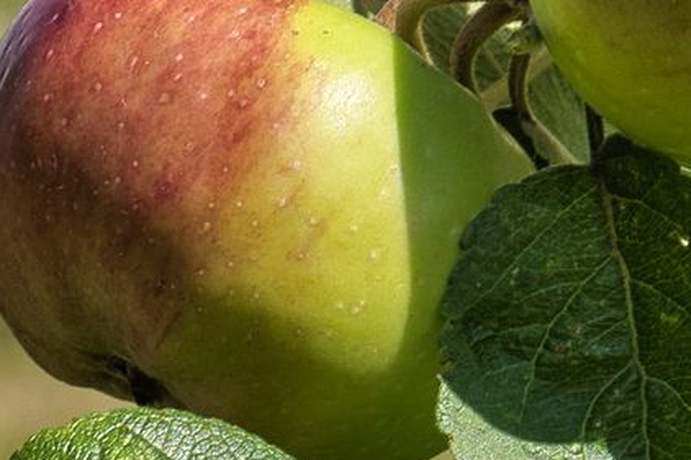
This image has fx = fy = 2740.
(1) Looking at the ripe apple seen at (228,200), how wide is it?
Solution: Maybe 7.1 centimetres.
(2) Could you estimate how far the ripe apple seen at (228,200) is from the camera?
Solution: Roughly 35.6 centimetres.
